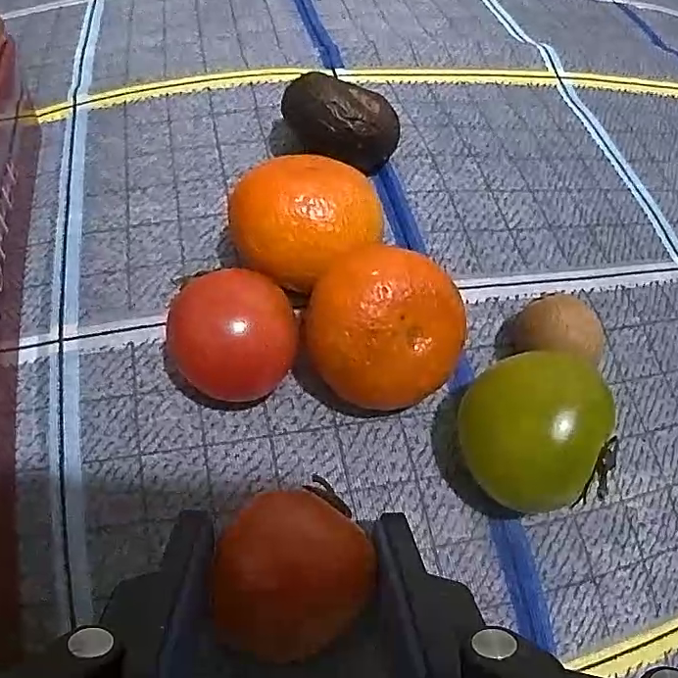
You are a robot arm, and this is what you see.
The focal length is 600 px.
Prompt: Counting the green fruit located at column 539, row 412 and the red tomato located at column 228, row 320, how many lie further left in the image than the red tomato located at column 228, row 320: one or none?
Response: None.

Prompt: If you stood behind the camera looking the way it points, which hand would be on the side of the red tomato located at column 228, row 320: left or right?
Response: Left.

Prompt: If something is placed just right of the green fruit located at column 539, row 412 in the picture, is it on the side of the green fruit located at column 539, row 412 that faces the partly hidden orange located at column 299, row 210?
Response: No.

